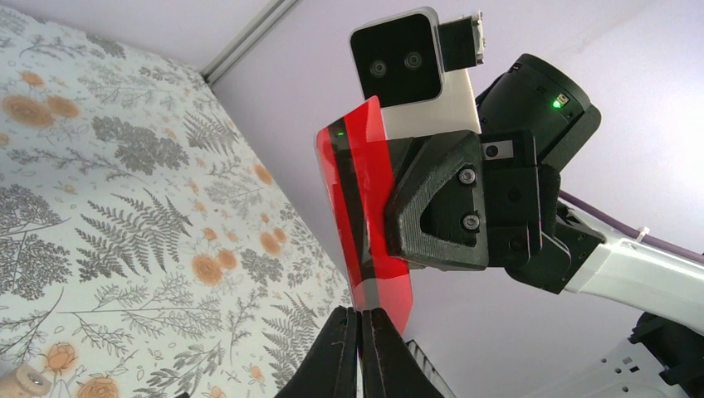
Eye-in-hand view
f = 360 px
* **viewer distance to the red credit card seen at (350, 141):** 3.9 inches
* **the red credit card seen at (350, 141) vertical displacement from gripper boresight, wrist camera:** 1.7 inches up
* **the red credit card seen at (350, 141) sideways distance from gripper:** 0.1 inches to the left
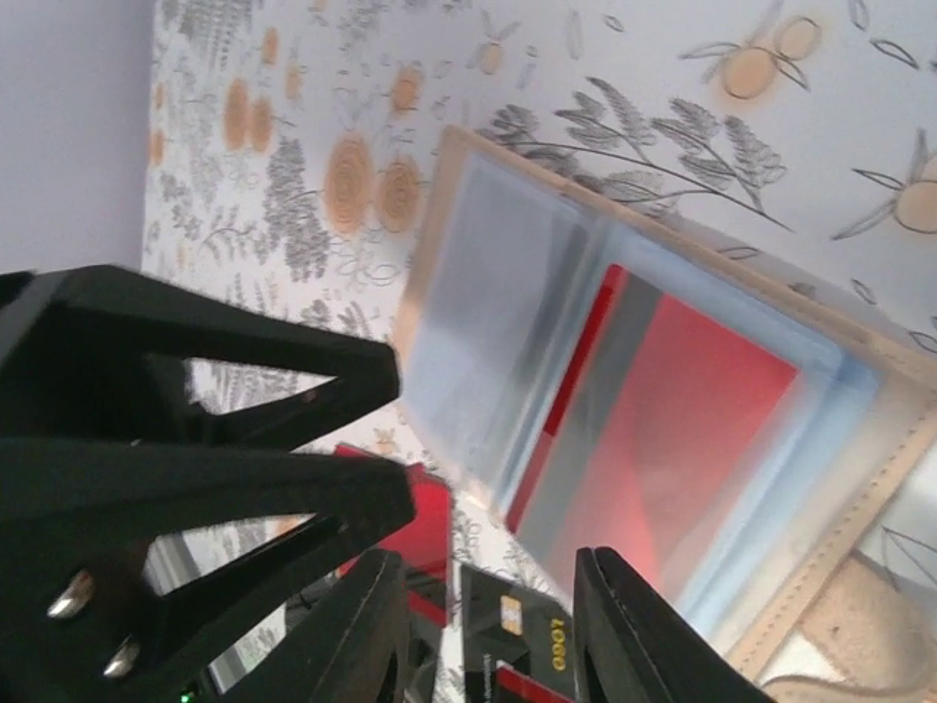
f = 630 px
* **viewer distance to the card holder seen at (822, 432):** 4.9 inches
* **the card holder seen at (822, 432) sideways distance from gripper:** 2.5 inches to the right
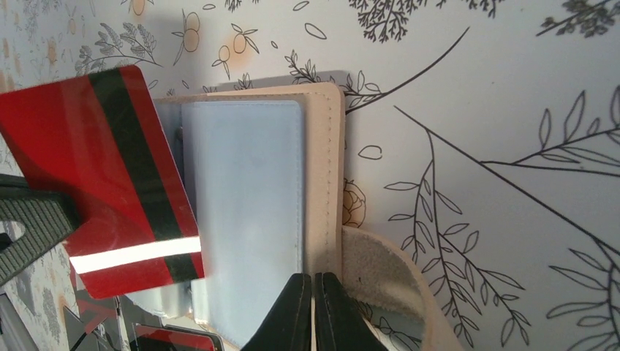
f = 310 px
* **viewer distance to the red card seen at (80, 126):** 4.3 inches
* **the red card seen at (80, 126) sideways distance from gripper:** 3.3 inches to the left
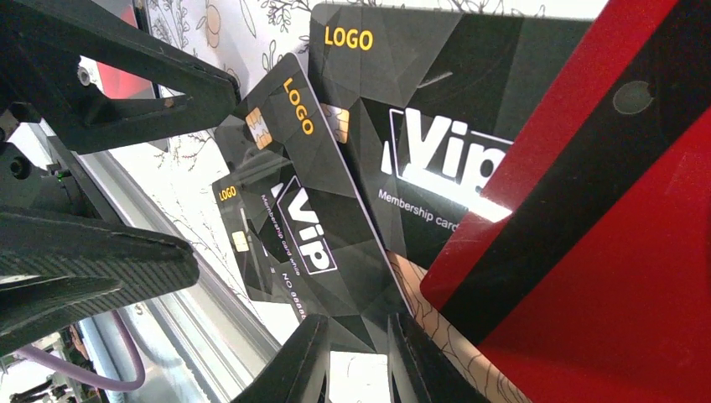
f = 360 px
* **viewer distance to the black VIP credit card seen at (309, 253):** 4.5 inches
* **the black VIP credit card seen at (309, 253) sideways distance from gripper:** 0.7 inches to the left
